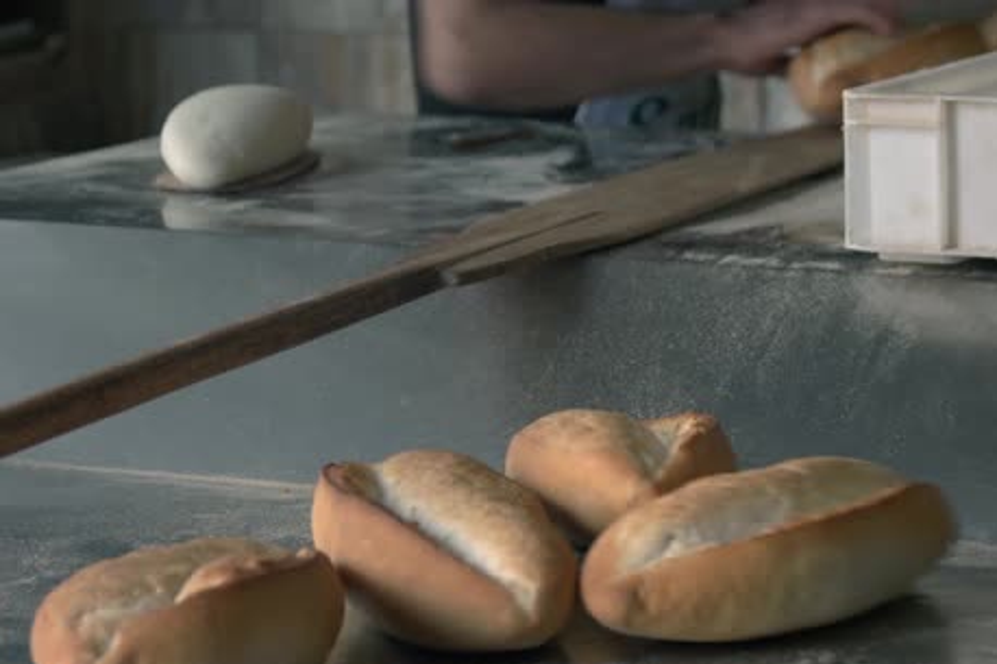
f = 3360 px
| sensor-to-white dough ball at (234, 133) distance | 3.10 meters |
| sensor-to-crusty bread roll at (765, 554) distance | 2.14 meters |
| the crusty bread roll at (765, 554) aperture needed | 0.11 meters |
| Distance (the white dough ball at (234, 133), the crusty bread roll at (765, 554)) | 1.12 meters |
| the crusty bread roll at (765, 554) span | 0.24 meters |
